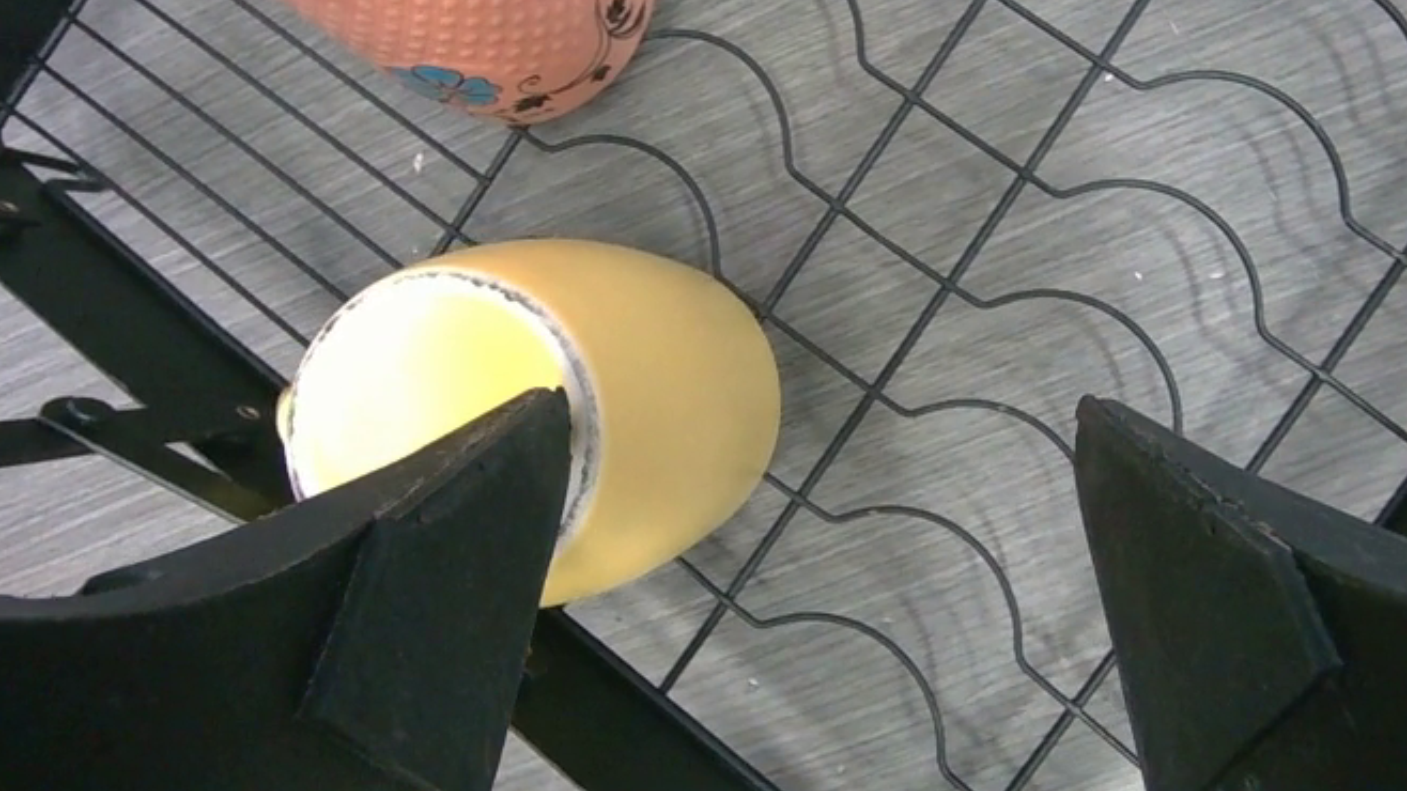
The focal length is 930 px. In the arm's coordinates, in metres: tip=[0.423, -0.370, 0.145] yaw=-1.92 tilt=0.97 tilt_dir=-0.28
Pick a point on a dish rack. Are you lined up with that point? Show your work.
Dish rack: pixel (845, 161)
Going straight down, the gripper lands at: (871, 409)
Gap right in the image ~ -0.008 m
Gap up in the image ~ 0.072 m
Image right, in the arm's axes = (cos(yaw), sin(yaw)) = (cos(-1.92), sin(-1.92)) = (-0.342, -0.940)
Image up, in the arm's axes = (-sin(yaw), cos(yaw)) = (0.940, -0.342)
Move = gap right * image right + gap up * image up = -0.008 * (-0.342, -0.940) + 0.072 * (0.940, -0.342) = (0.070, -0.017) m
Target = tip + move = (0.423, -0.370) + (0.070, -0.017) = (0.493, -0.387) m
Distance to move = sqrt(0.070**2 + (-0.017)**2) = 0.072 m
Lined up (within 0.02 m)? 0.072 >= 0.02, so no
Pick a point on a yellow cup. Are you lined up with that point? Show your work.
Yellow cup: pixel (512, 317)
Going straight down, the gripper lands at: (871, 409)
Gap right in the image ~ -0.050 m
Gap up in the image ~ 0.016 m
Image right, in the arm's axes = (cos(yaw), sin(yaw)) = (cos(-1.92), sin(-1.92)) = (-0.342, -0.940)
Image up, in the arm's axes = (-sin(yaw), cos(yaw)) = (0.940, -0.342)
Move = gap right * image right + gap up * image up = -0.050 * (-0.342, -0.940) + 0.016 * (0.940, -0.342) = (0.032, 0.042) m
Target = tip + move = (0.423, -0.370) + (0.032, 0.042) = (0.455, -0.328) m
Distance to move = sqrt(0.032**2 + 0.042**2) = 0.053 m
Lined up (within 0.02 m)? 0.053 >= 0.02, so no
